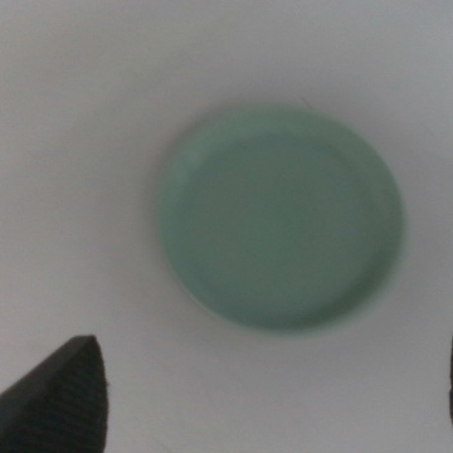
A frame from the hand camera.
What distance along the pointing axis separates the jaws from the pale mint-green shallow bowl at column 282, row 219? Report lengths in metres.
Roughly 0.332 metres ahead of the tips.
